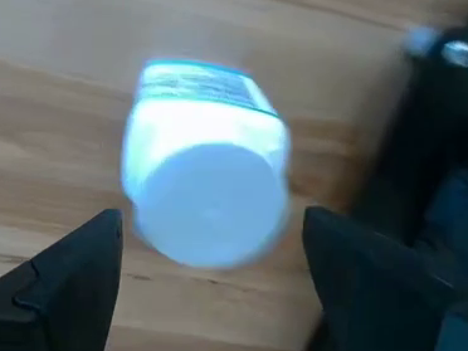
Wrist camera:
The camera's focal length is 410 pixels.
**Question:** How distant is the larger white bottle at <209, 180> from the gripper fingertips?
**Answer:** 15 millimetres

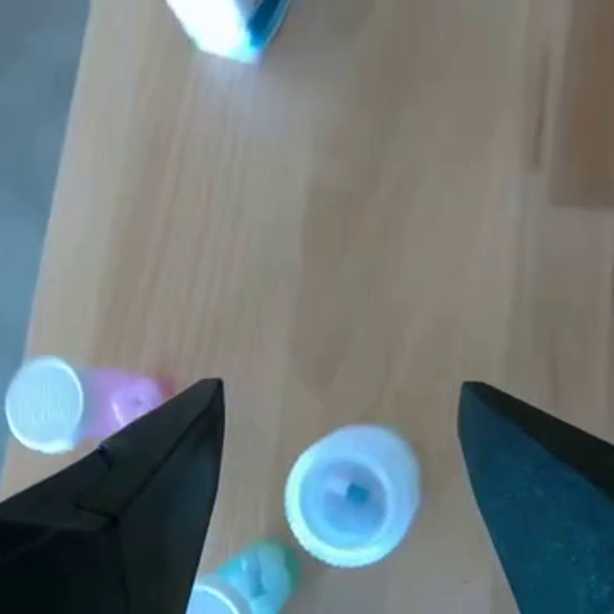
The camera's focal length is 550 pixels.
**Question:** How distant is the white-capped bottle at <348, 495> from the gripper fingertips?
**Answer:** 39 millimetres

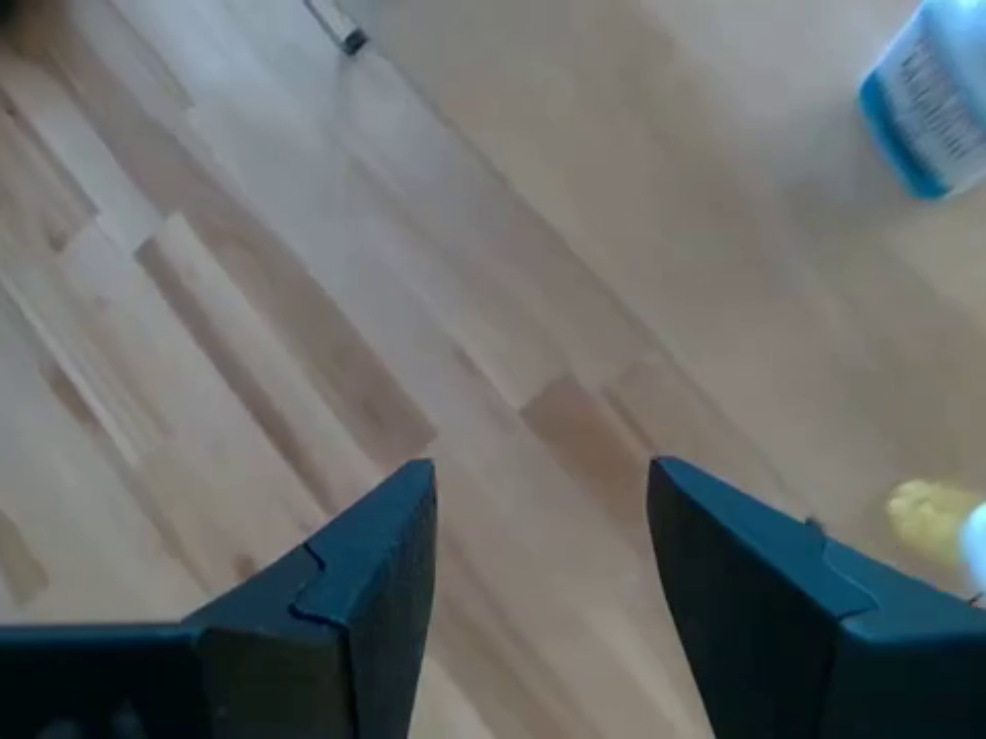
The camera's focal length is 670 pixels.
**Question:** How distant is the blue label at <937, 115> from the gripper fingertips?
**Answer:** 163 millimetres

